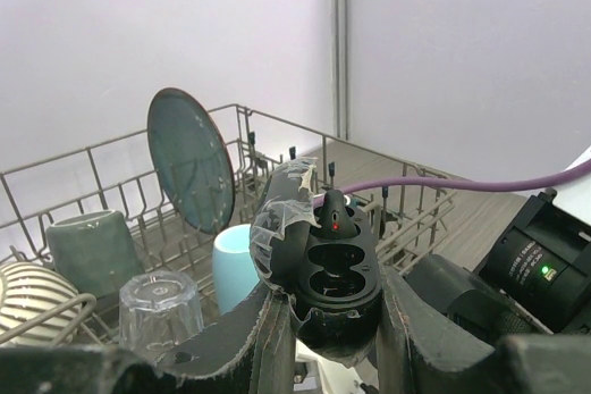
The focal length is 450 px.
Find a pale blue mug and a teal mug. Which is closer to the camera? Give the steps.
Pale blue mug: pixel (233, 265), depth: about 43.7 cm
Teal mug: pixel (91, 244), depth: about 48.9 cm
Depths: 43.7 < 48.9
Closer to the camera: pale blue mug
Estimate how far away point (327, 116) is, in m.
1.059
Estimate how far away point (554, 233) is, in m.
0.270
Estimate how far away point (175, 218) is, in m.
0.735
